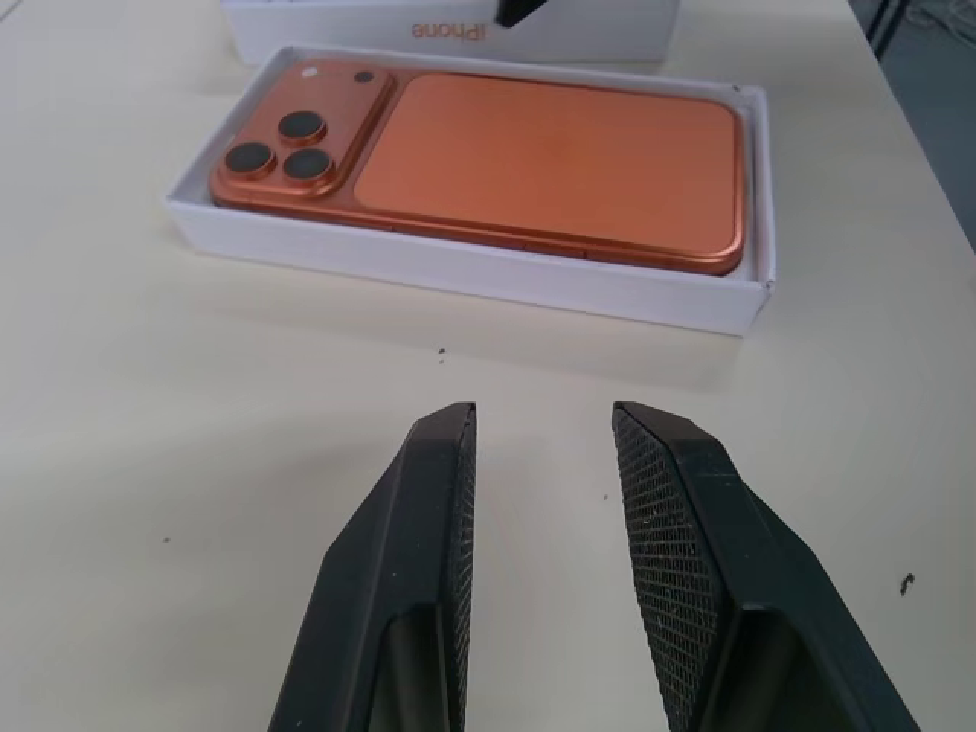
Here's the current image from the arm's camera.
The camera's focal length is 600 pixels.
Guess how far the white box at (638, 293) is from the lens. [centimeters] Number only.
17.0
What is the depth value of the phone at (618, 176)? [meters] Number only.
0.178
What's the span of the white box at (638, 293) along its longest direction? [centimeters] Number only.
17.9
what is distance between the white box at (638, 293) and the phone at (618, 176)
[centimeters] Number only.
3.7
